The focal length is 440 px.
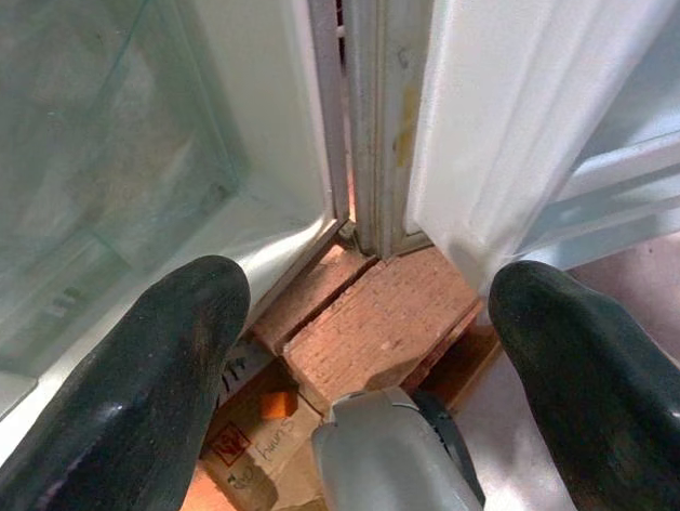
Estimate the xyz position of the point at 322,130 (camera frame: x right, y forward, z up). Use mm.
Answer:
(-11, 284, 82)

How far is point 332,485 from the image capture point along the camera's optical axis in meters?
0.232

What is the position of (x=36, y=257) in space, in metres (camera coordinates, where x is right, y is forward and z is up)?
(-0.200, 0.284, -0.001)

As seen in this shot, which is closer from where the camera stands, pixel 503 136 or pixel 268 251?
pixel 503 136

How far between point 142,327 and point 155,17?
0.252m

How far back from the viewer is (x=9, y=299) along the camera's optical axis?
0.284 m

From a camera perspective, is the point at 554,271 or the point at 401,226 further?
the point at 401,226

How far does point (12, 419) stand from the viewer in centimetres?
30.5

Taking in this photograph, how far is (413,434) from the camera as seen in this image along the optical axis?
0.228 meters

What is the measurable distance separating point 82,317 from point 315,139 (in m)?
0.227

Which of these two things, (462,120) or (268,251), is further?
(268,251)

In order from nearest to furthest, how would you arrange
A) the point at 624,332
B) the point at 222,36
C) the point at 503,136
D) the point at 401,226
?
1. the point at 624,332
2. the point at 503,136
3. the point at 222,36
4. the point at 401,226

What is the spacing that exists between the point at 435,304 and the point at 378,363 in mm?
76

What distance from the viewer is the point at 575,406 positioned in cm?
7.2

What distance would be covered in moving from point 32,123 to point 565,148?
26.3 centimetres

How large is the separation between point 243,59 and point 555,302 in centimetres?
25.7

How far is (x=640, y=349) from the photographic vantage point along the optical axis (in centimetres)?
6.3

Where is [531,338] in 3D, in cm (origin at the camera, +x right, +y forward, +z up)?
(3.8, 8.5, -1.6)

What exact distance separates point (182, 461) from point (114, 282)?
1.037 ft

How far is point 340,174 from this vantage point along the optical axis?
0.323 meters

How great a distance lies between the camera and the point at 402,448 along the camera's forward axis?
0.729ft

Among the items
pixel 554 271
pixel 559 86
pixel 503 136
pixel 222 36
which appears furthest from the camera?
pixel 222 36

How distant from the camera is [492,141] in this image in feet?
0.678
